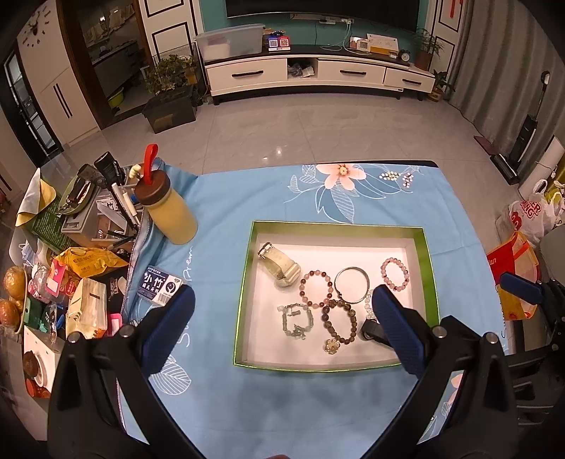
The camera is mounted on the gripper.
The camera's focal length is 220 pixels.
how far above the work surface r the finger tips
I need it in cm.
around 21.3 cm

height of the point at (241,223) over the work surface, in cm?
around 0.0 cm

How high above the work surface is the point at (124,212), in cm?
around 8.2 cm

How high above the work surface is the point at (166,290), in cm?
around 3.2 cm

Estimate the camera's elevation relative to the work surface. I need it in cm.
around 34.3 cm

